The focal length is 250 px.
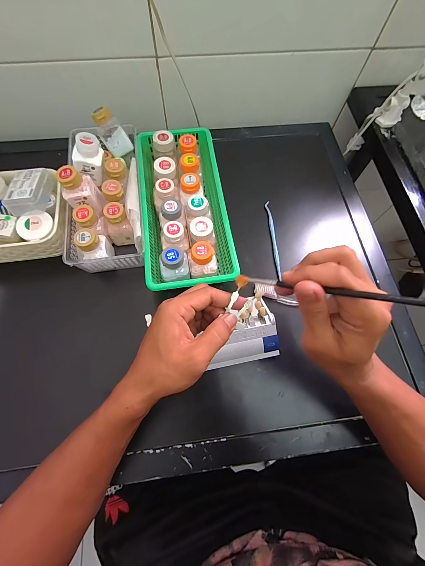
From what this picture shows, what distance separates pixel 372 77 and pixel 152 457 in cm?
79.6

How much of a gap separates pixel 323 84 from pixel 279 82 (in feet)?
0.318

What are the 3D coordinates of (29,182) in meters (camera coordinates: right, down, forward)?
(-0.276, -0.152, 0.384)

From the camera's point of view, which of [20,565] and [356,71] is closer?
[20,565]

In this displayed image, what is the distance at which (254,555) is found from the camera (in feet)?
1.035

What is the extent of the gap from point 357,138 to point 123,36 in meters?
0.597

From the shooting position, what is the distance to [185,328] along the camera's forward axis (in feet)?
0.858

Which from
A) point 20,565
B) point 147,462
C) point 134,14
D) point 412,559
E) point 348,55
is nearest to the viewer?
point 20,565

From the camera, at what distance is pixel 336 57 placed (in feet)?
1.671

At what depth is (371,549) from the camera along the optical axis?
0.372 metres

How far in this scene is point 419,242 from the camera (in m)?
0.414

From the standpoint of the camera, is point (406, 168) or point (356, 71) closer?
point (406, 168)

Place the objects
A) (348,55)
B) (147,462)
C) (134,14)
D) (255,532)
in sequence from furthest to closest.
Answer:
(134,14), (348,55), (255,532), (147,462)

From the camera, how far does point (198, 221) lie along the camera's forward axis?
0.371 meters

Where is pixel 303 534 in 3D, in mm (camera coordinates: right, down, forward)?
(131, 363, 366)

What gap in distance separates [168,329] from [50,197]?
0.327m

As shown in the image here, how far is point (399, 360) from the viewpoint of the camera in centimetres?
38.2

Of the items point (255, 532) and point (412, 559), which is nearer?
point (255, 532)

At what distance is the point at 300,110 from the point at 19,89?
61.2cm

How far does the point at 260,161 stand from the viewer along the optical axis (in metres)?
0.581

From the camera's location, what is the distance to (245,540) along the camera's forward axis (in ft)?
1.172

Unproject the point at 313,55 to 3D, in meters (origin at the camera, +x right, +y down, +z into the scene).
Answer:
(0.203, -0.458, 0.510)

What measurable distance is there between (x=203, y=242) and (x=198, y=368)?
0.176m
